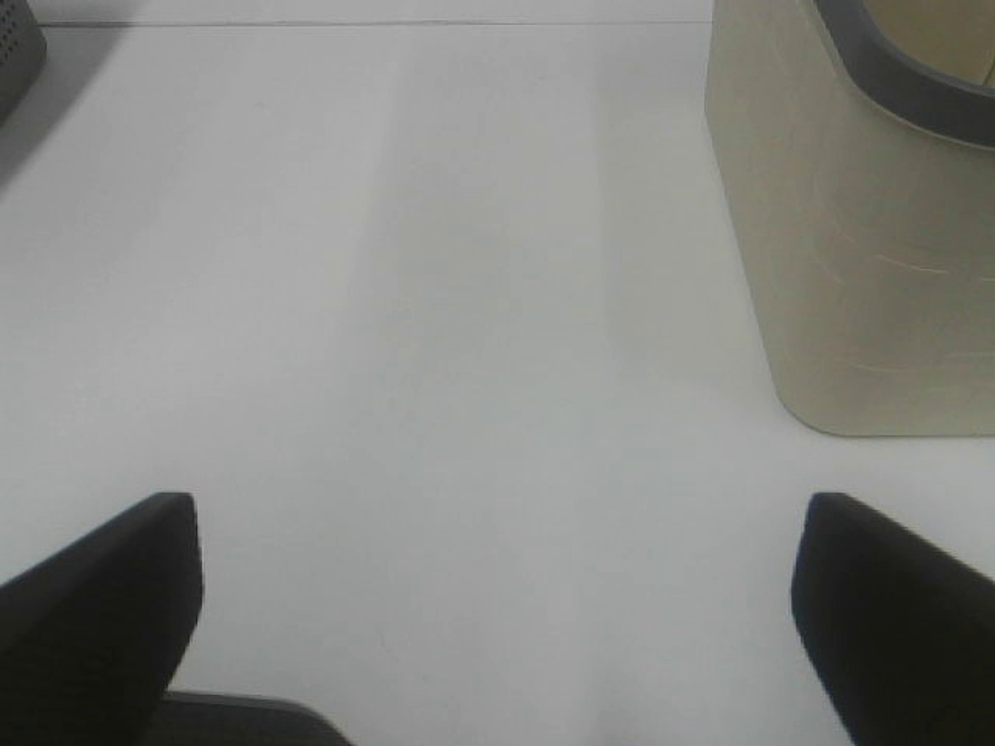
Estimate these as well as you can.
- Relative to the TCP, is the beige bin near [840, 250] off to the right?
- yes
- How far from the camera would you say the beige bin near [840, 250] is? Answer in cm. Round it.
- About 32 centimeters.
